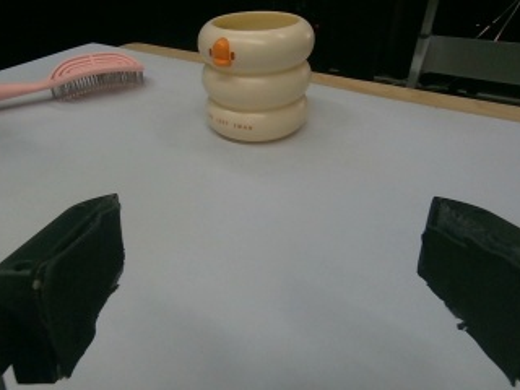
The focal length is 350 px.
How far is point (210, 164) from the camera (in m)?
0.31
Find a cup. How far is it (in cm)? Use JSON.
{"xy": [255, 44], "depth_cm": 27.6}
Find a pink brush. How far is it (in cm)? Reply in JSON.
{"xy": [88, 73], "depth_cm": 43.5}
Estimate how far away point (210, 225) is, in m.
0.25
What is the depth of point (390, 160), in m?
0.30
